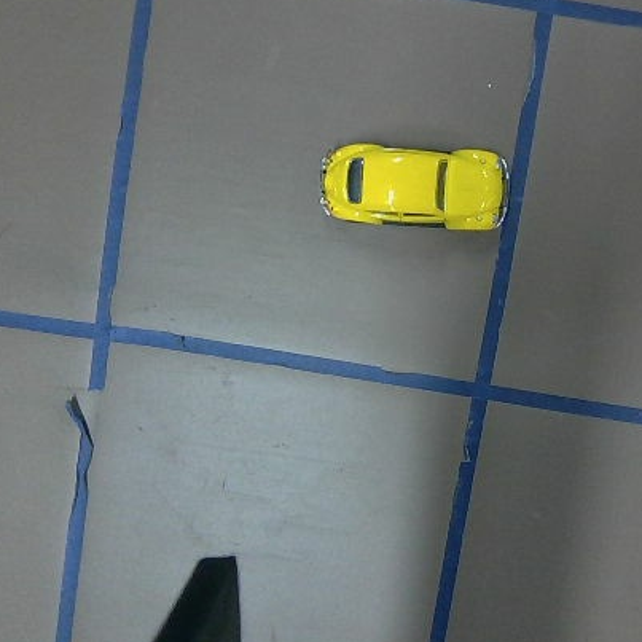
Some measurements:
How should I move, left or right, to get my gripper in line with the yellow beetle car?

The yellow beetle car? left.

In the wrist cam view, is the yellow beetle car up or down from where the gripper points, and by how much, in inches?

Estimate: 3.9 inches up.

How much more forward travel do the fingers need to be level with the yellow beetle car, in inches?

Roughly 10.9 inches.

